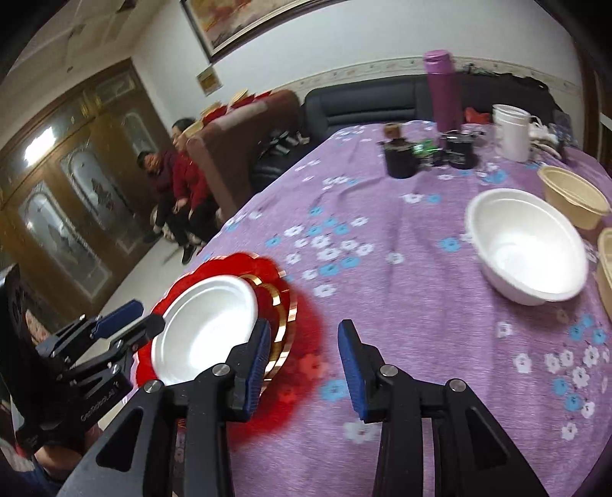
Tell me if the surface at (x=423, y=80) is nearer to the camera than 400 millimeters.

no

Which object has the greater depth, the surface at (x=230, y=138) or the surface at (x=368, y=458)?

Looks like the surface at (x=230, y=138).

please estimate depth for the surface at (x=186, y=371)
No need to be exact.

Estimated at 214 millimeters.

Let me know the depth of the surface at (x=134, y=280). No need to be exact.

The camera is 2238 millimeters from the surface at (x=134, y=280).

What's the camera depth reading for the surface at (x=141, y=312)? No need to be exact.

Roughly 182 millimeters from the viewpoint.

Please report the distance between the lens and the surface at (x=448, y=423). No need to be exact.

Estimated at 50 millimeters.

